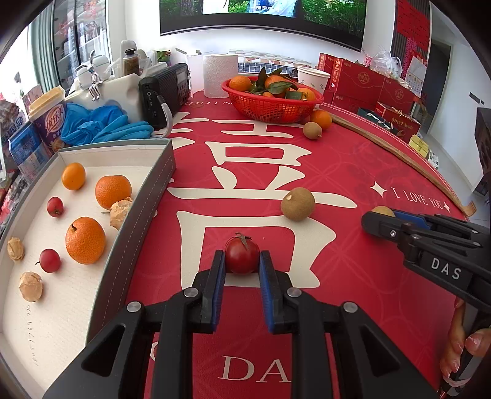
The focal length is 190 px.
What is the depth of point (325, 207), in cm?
16.4
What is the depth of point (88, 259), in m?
0.103
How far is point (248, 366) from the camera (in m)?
0.084
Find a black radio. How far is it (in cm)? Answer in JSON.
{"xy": [169, 83], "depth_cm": 23.5}
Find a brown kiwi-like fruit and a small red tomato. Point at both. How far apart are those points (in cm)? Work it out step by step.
Brown kiwi-like fruit: pixel (299, 203), depth ≈ 13.9 cm
Small red tomato: pixel (241, 249), depth ≈ 11.4 cm
Gap in the image plane ≈ 5.3 cm
Depth gap = 13.9 - 11.4 = 2.5 cm
Straight-line distance = √(gap in the image plane² + depth gap²) = √(5.3² + 2.5²) = 5.9 cm
